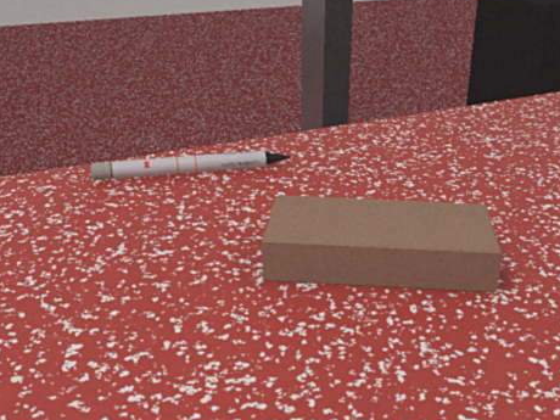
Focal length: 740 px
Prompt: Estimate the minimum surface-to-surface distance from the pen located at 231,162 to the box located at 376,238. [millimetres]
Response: 78

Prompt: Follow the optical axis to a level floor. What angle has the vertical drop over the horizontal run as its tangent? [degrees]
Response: 24

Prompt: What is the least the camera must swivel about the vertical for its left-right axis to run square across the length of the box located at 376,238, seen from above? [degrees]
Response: 83

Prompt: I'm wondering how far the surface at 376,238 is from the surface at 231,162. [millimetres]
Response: 134

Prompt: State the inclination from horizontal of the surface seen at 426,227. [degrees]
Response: 0

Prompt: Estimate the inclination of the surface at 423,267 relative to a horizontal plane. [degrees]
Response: 90

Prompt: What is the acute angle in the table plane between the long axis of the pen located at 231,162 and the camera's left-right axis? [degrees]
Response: 13

